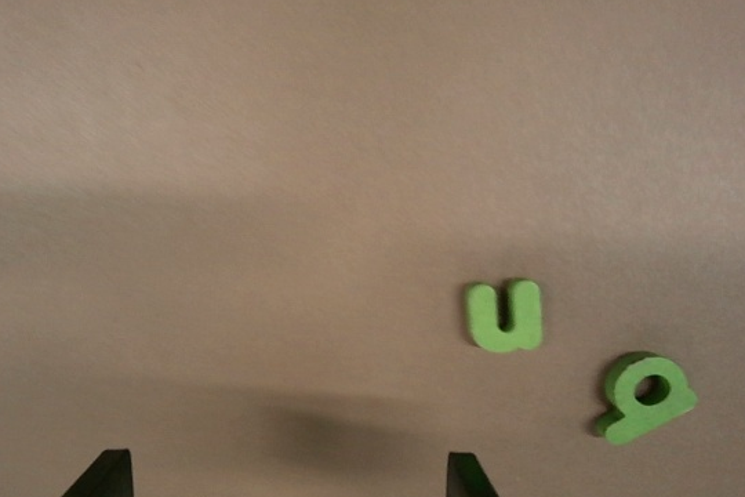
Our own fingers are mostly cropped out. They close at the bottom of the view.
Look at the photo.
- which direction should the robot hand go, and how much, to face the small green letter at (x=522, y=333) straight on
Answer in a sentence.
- For a straight-on approach to the small green letter at (x=522, y=333), shift the end effector 7.8 cm to the right and 4.3 cm up.
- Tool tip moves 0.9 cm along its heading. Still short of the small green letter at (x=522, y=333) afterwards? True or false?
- true
